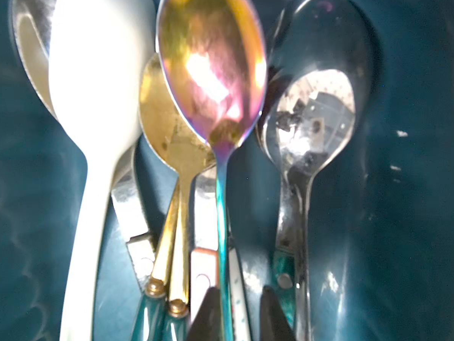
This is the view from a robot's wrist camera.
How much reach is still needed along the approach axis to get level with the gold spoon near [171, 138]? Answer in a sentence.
In the gripper's forward direction, the gap from the tips to the gold spoon near [171, 138] measures 0.025 m.

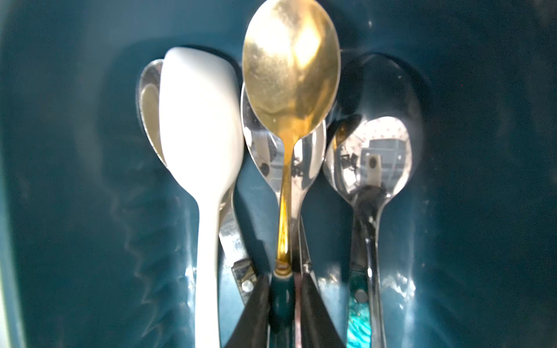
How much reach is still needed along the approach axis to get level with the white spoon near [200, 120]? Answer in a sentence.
In the gripper's forward direction, the gap from the tips to the white spoon near [200, 120] measures 0.025 m.

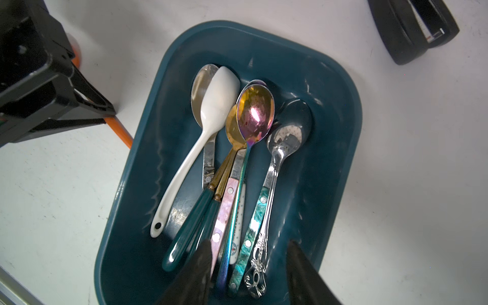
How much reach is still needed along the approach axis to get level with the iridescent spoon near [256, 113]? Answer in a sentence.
In the gripper's forward direction, the gap from the tips to the iridescent spoon near [256, 113] measures 0.107 m.

